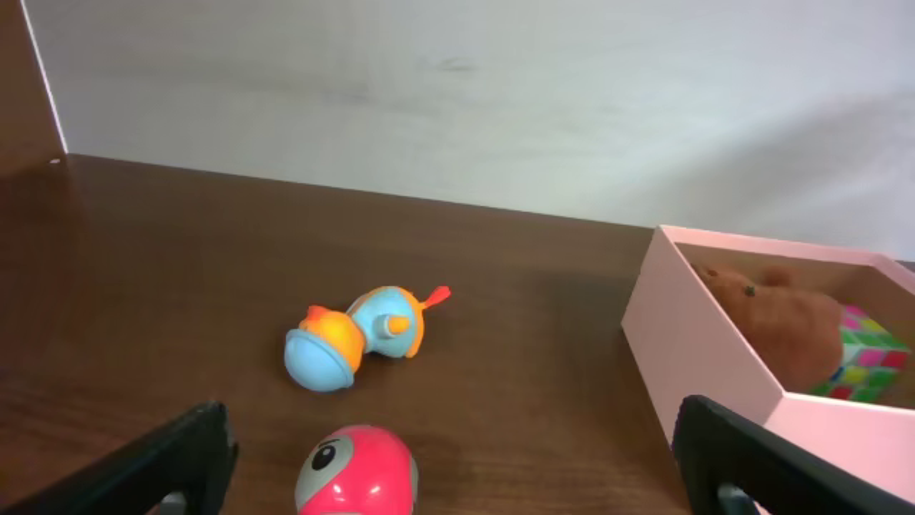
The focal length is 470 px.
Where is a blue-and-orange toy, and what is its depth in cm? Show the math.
Position in the image: (379, 328)
Endpoints: (285, 359), (422, 321)
Apparent span = √((422 - 285)² + (359 - 321)²) = 142 px
Actual span ≈ 9.7 cm
Distance from the camera = focal length × actual span / apparent span = 470 × 9.7 / 142 = 32.1 cm
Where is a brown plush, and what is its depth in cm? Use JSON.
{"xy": [787, 316], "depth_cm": 32.3}
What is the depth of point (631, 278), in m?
0.505
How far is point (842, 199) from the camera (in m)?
0.592
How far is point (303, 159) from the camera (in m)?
0.617
